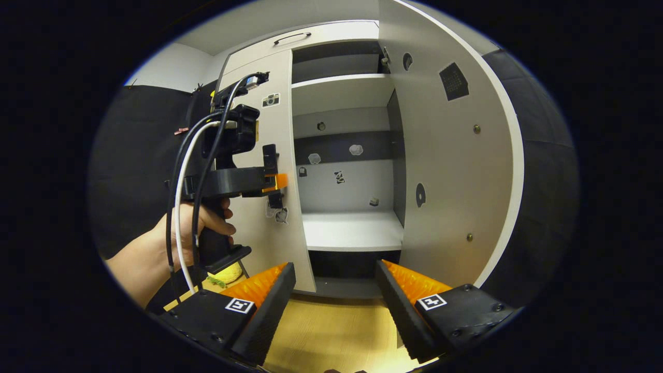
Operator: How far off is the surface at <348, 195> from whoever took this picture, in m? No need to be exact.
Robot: 0.59
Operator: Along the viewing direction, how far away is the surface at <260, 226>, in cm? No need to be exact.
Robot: 37
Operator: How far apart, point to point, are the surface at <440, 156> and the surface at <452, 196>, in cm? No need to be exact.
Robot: 5
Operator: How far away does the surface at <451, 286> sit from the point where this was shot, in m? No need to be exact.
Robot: 0.10
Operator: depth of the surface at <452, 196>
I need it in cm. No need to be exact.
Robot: 13
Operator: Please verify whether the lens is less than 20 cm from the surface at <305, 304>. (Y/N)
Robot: N
